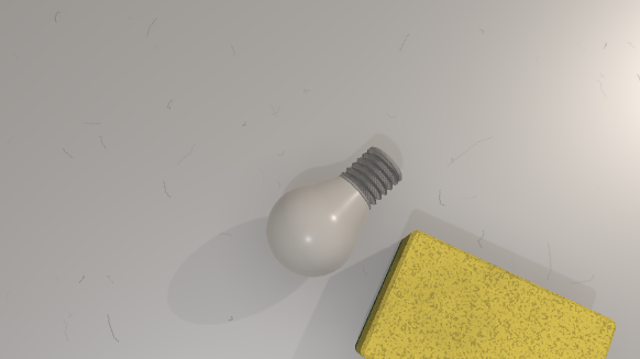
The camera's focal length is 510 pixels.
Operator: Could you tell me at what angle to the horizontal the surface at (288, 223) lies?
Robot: 30 deg
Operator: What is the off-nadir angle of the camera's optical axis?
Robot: 15 deg
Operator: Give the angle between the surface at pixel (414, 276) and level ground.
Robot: 0 deg
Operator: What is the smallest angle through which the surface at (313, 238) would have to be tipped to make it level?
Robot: 18 deg
